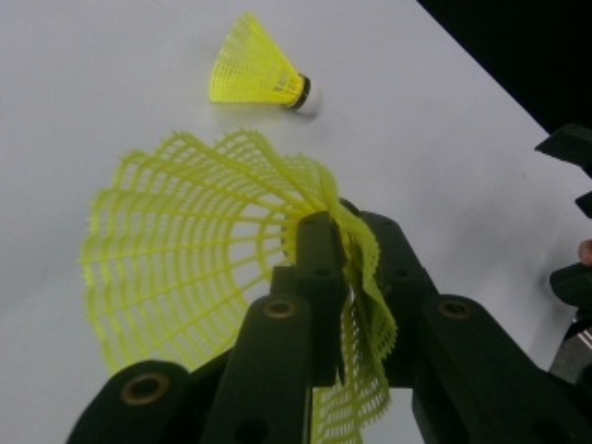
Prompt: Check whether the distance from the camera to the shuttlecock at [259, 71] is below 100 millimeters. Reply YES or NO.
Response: NO

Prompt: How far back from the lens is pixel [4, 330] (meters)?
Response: Looks like 0.202 meters.

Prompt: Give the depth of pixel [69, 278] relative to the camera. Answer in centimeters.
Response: That's 22.0 centimeters.

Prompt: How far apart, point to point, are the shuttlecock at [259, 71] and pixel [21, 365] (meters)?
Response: That's roughly 0.218 meters.

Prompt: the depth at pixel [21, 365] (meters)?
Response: About 0.198 meters from the camera.

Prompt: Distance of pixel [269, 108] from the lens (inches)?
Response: Approximately 12.4 inches.

